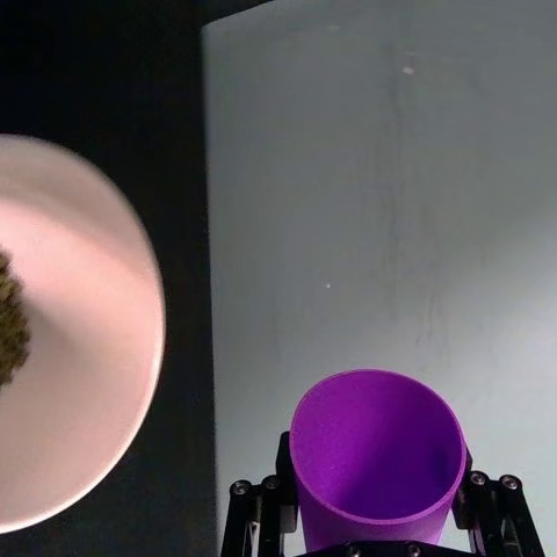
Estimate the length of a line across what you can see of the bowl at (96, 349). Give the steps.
Actual size ≈ 13.2 cm
Edges: (67, 151), (67, 507)
Size in pixels = 507 - 151 = 356 px
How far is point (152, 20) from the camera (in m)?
0.365
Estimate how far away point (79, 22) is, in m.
0.291
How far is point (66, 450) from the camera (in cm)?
19.0
